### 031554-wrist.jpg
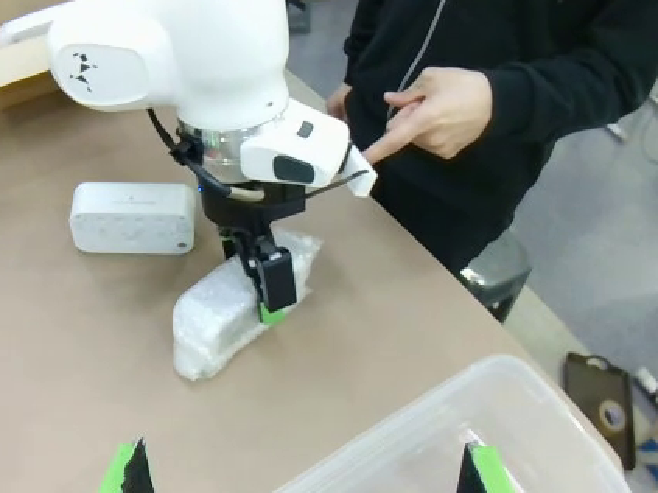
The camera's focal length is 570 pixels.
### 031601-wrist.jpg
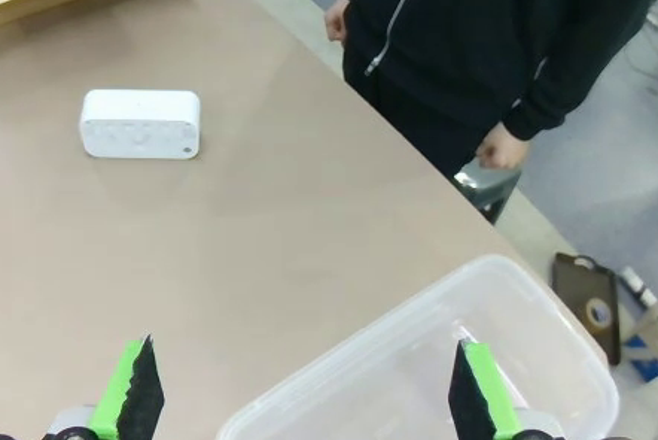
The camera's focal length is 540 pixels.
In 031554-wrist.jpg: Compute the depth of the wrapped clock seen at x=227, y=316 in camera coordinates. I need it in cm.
50.1cm
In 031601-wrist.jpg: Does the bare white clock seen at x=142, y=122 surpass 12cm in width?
No
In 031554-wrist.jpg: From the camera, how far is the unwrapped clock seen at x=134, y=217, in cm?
57.8cm
